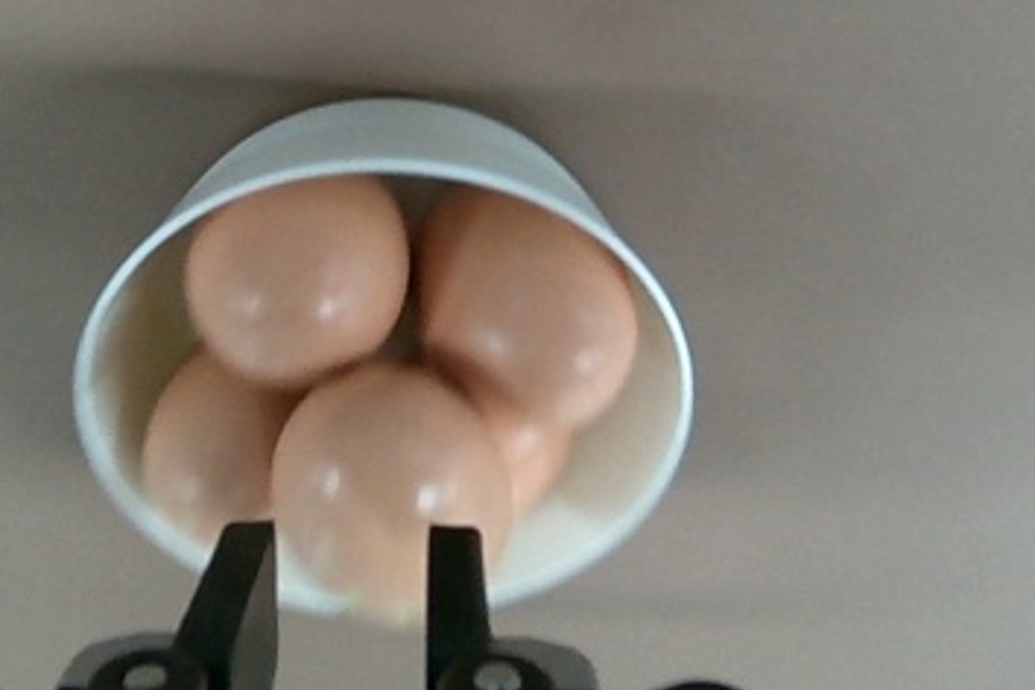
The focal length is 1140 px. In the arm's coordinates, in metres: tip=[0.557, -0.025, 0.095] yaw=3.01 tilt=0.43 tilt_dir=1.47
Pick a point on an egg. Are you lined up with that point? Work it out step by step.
Egg: at (296, 273)
Spot straight below the gripper: (362, 424)
Gap right in the picture ≈ -0.010 m
Gap up in the picture ≈ 0.023 m
Picture right, in the arm's axes = (cos(yaw), sin(yaw)) = (cos(3.01), sin(3.01)) = (-0.991, 0.131)
Picture up, in the arm's axes = (-sin(yaw), cos(yaw)) = (-0.131, -0.991)
Move = gap right × picture right + gap up × picture up = -0.010 × (-0.991, 0.131) + 0.023 × (-0.131, -0.991) = (0.007, -0.024) m
New position = tip + move = (0.557, -0.025) + (0.007, -0.024) = (0.564, -0.049) m
Length of the move = √(0.007² + (-0.024)²) = 0.025 m
Lined up (within 0.02 m)? 0.025 ≥ 0.02, so no
